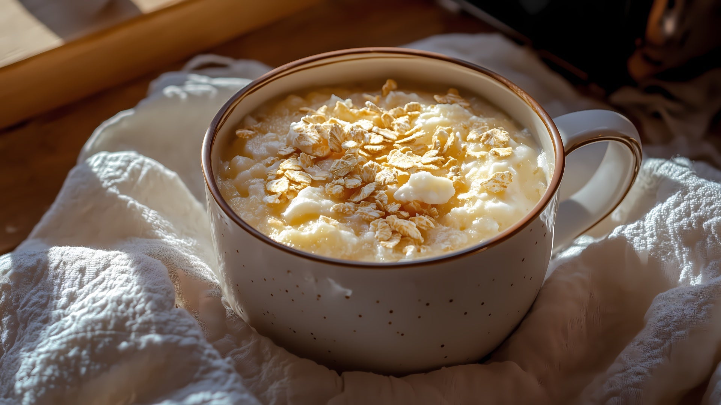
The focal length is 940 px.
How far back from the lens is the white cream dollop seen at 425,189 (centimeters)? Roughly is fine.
27 cm
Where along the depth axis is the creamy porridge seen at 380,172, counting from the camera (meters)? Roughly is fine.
0.28 m
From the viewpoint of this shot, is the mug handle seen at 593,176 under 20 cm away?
No
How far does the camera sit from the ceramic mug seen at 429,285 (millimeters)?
248 mm
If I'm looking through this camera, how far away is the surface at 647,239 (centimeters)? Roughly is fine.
31 cm
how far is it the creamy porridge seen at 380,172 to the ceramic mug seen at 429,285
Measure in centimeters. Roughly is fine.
5 cm
